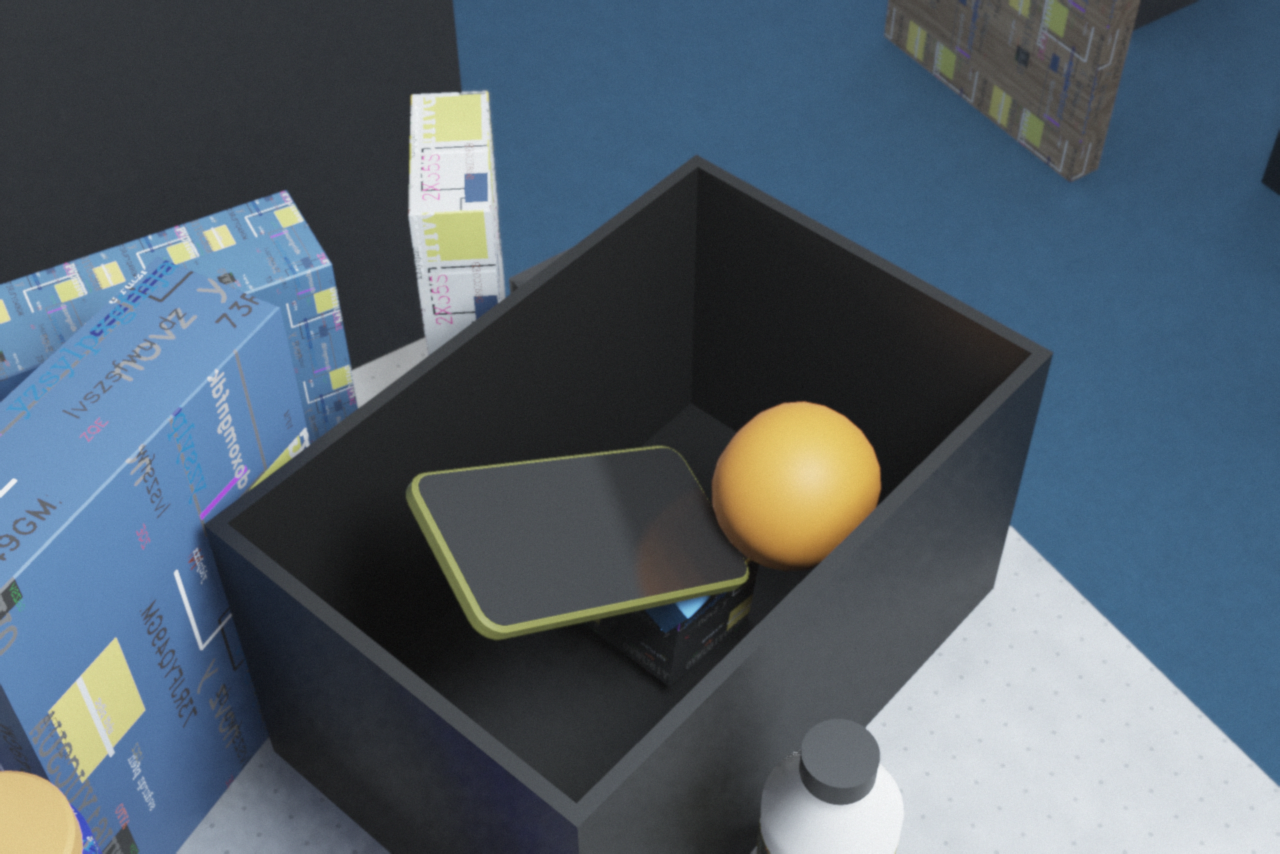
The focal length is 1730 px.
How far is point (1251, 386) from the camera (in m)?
2.236
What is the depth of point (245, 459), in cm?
70.2
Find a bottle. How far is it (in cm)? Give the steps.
Position in the image: (831, 797)
Edges: (764, 786), (896, 786)
Apparent span = 896 - 764 = 132 px
Physical span ≈ 5.2 cm
Distance from the camera = focal length * physical span / apparent span = 1730 * 5.2 / 132 = 68.2 cm
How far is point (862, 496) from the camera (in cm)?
74.3
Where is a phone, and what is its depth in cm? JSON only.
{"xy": [573, 538], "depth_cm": 71.2}
